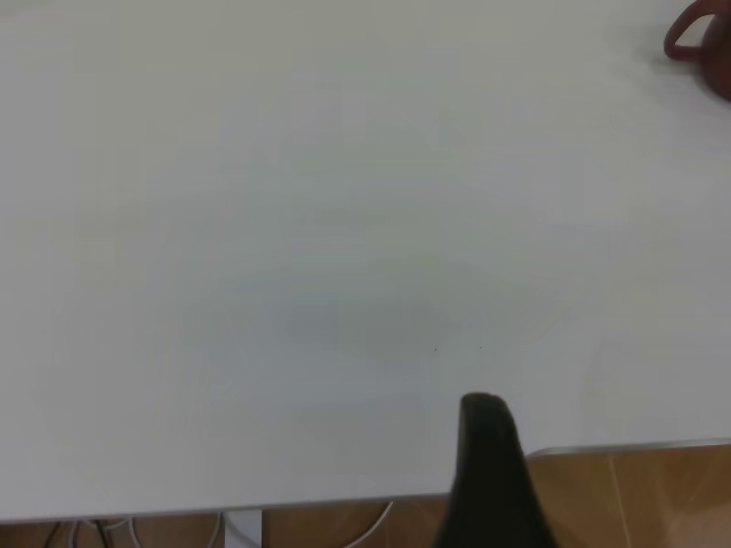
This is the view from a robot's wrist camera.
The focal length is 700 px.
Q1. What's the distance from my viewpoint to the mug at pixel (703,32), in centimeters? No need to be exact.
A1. Around 61 cm.

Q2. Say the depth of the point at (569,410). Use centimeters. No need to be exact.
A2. 48 cm, roughly.

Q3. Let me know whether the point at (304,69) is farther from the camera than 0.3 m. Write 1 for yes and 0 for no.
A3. 1

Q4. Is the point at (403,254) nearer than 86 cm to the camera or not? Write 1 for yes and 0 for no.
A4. 1

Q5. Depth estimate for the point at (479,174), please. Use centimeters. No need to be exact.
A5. Approximately 56 cm.

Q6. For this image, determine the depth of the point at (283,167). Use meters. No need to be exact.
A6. It's about 0.56 m away.

